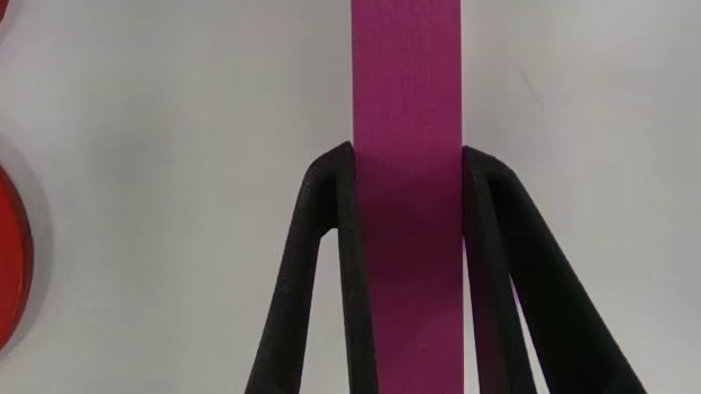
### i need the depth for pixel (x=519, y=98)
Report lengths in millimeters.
Approximately 185 millimeters.

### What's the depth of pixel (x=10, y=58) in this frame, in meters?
Approximately 0.173 meters.

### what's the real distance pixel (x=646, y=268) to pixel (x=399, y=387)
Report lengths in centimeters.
Approximately 9.8 centimeters.

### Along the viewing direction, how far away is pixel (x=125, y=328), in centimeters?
Approximately 18.0 centimeters.

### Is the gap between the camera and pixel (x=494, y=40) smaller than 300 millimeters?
Yes.

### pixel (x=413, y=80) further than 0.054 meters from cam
Yes.

